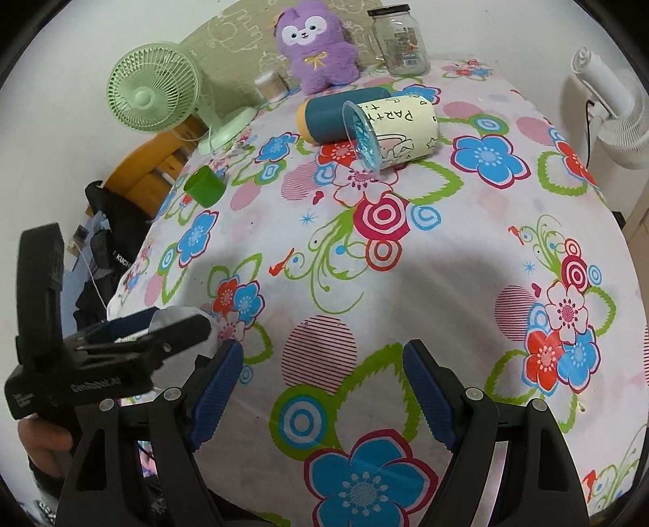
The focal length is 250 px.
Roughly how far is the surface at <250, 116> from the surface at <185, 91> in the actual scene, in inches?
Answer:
6.8 in
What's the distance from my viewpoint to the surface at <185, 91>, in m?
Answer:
0.320 m
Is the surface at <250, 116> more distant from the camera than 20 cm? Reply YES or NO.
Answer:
YES
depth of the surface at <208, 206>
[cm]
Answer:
34.3 cm
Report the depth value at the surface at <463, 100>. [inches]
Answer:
9.1 in
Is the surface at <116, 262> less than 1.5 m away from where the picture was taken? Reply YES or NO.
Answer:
YES
